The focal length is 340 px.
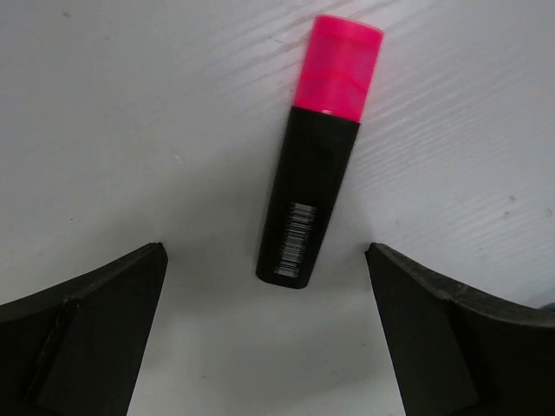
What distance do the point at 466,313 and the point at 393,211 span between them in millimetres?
74

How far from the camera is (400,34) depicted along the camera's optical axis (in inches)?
4.95

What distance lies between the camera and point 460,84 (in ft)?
0.43

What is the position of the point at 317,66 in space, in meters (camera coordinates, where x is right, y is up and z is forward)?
(0.013, 0.050, 0.116)

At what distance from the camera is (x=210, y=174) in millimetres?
139

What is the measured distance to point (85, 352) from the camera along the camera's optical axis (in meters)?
0.09

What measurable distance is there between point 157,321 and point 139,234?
0.141 ft

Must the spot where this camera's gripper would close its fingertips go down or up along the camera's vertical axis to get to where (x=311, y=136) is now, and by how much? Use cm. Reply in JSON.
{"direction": "up", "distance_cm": 4.3}

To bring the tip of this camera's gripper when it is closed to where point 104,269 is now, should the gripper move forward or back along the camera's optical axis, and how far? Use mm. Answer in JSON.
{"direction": "back", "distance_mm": 40}

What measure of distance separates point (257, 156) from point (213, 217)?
32 mm

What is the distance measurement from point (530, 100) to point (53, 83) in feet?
0.61

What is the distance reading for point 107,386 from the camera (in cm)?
10.0

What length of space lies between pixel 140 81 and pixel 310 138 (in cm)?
6.9

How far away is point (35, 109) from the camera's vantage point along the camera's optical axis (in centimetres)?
13.2

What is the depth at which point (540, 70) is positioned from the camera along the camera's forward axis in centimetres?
12.9

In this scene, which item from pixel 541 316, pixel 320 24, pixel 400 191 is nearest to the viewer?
pixel 541 316

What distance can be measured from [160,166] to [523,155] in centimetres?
14.9

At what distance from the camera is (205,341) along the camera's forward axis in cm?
16.1

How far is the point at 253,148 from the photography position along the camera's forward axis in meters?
0.14

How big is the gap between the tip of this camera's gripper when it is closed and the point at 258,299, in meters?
0.02

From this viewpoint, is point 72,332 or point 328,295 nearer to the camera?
point 72,332

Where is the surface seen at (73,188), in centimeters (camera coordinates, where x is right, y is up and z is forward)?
(-8.6, 1.0, 14.1)

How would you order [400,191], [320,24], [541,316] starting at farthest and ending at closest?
[400,191], [320,24], [541,316]

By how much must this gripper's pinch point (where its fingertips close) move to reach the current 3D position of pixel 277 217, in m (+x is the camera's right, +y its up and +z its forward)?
(0.005, 0.015, -0.017)

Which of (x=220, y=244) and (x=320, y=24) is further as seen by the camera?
(x=220, y=244)

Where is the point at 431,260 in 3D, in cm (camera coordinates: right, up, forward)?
(6.7, -2.1, 15.0)
